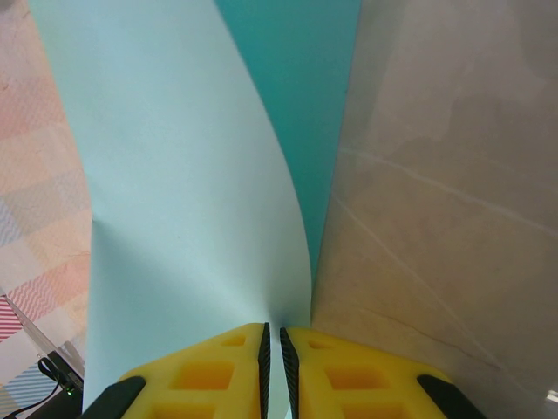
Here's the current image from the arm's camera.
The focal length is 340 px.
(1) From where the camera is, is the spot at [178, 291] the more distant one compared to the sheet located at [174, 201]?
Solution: yes
